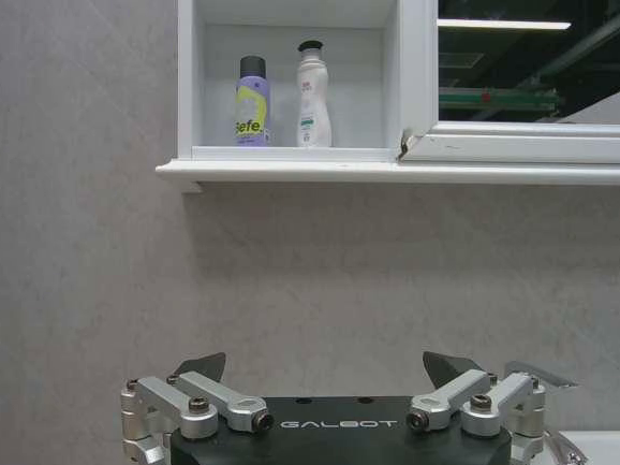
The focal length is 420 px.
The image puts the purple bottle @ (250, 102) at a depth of 21.1 in.
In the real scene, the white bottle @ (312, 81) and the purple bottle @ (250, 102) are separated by 3.4 in, point to point.
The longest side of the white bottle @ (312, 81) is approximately 5.5 in.
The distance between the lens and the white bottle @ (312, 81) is 21.5 in.
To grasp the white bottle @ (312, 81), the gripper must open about 1.4 in.
